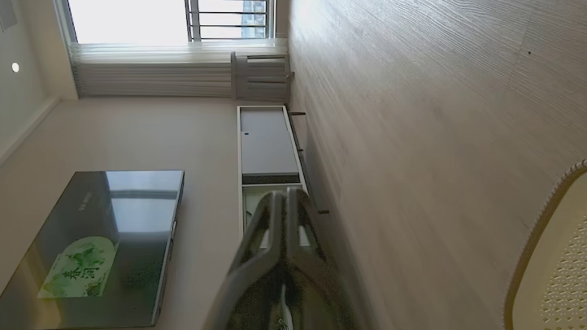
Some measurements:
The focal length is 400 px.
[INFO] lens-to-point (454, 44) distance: 0.9 m.
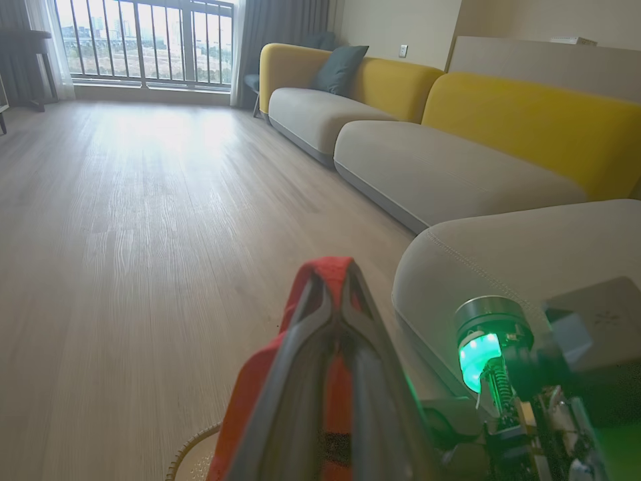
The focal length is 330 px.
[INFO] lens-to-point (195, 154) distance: 2.1 m.
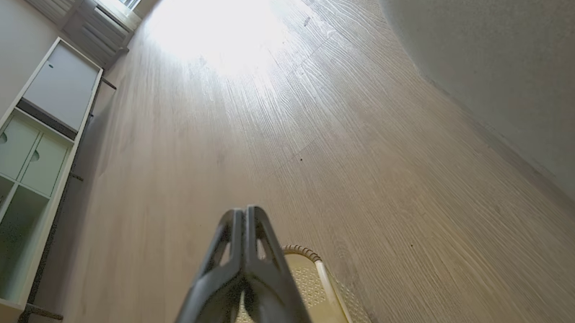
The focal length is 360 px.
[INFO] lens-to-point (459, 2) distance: 0.3 m.
